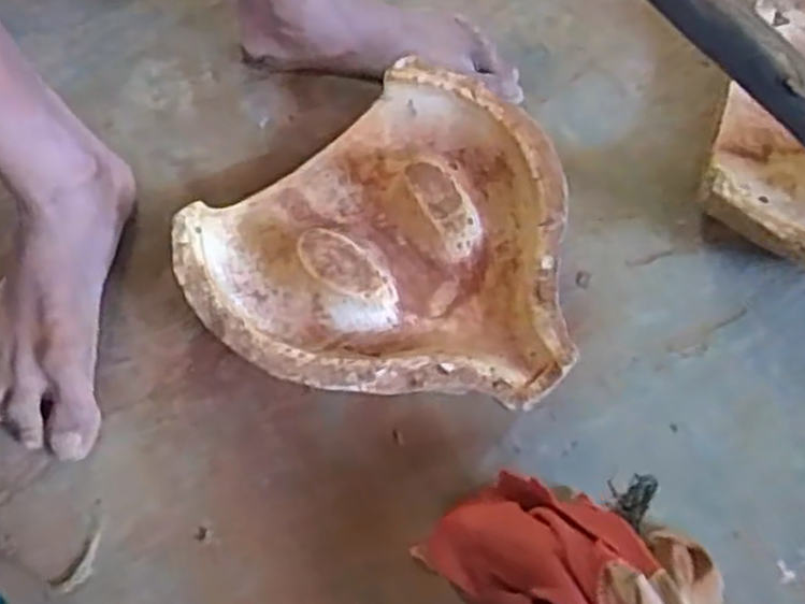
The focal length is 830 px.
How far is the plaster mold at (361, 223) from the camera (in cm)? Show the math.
Edge pixels: (170, 230), (563, 230)
Actual size: about 29.6 cm
Size in pixels = 563 - 170 = 393 px
Distance = focal length * actual size / size in pixels = 830 * 29.6 / 393 = 62.5 cm
